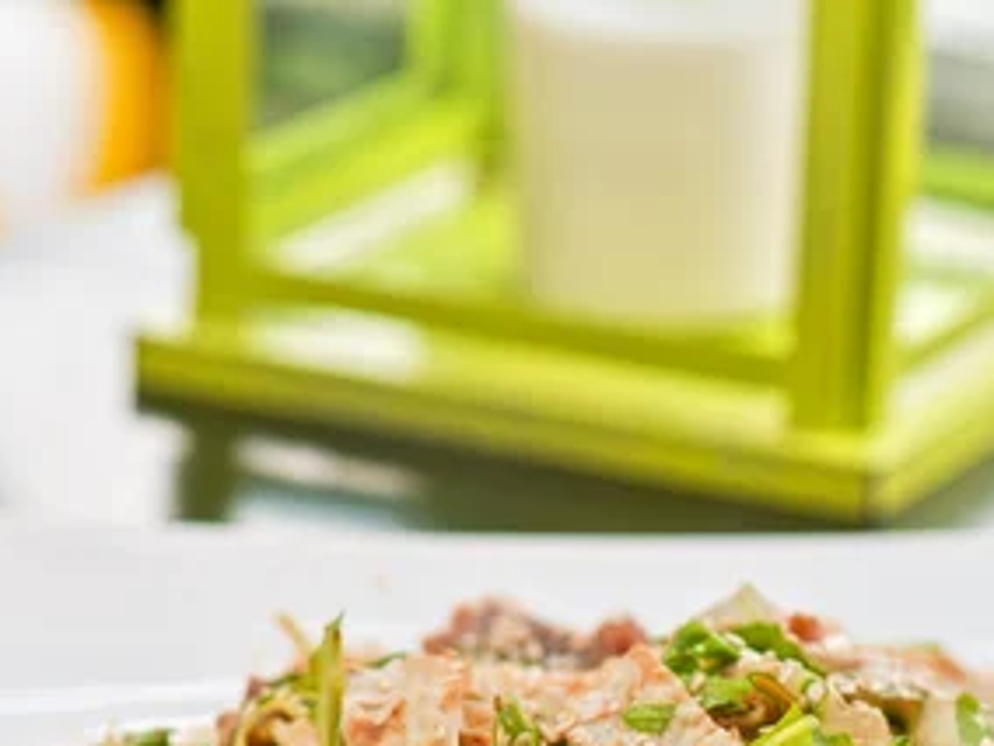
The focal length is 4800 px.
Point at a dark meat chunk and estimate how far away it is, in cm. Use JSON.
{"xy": [530, 639], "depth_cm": 72.1}
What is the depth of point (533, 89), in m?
0.854
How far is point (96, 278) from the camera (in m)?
0.986
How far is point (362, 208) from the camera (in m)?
0.914
